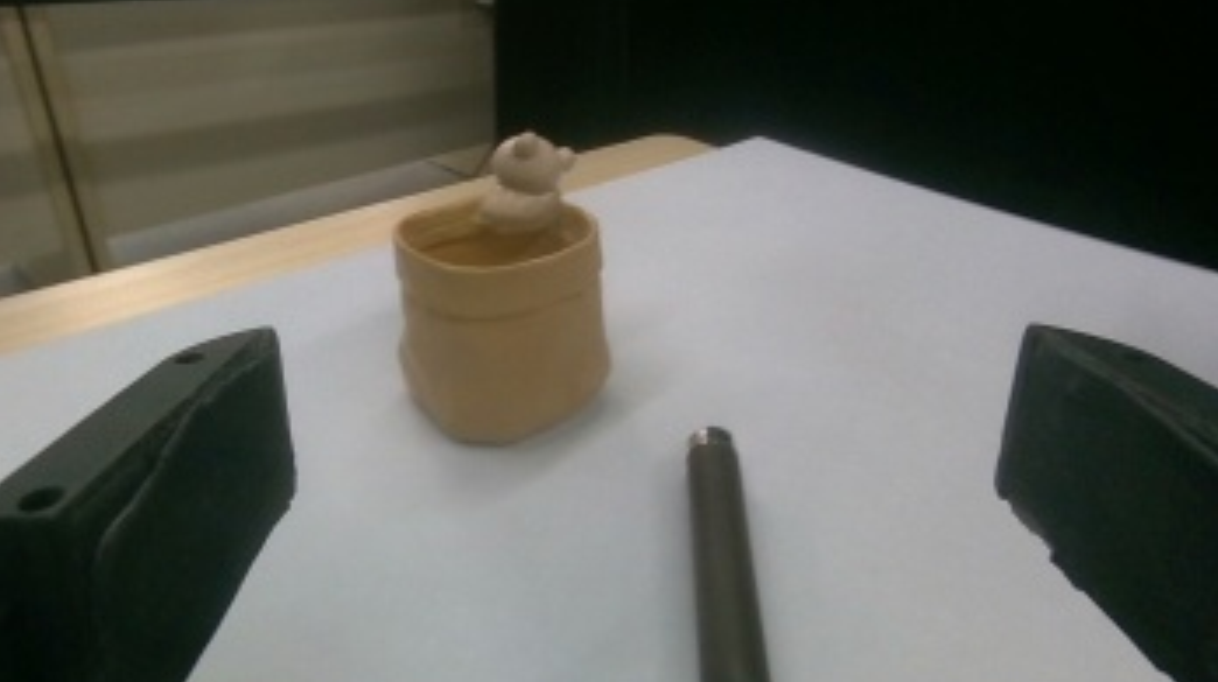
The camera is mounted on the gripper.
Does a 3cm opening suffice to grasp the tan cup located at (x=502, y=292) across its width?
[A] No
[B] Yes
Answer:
[A] No
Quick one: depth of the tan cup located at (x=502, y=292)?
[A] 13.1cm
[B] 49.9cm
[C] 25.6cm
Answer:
[C] 25.6cm
